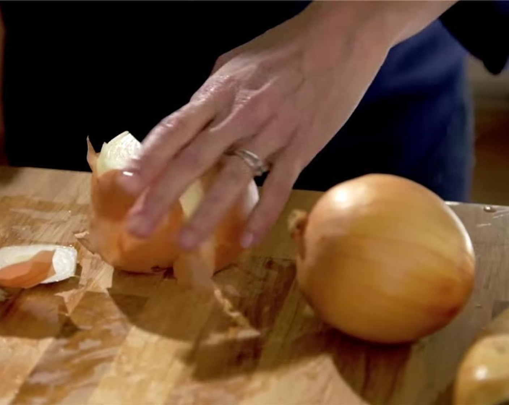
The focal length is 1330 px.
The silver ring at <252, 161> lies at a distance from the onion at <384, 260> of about 105 millimeters.
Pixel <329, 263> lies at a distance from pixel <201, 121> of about 112 millimeters.
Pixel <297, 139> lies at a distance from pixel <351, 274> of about 112 millimeters.
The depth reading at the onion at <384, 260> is 645 millimeters.
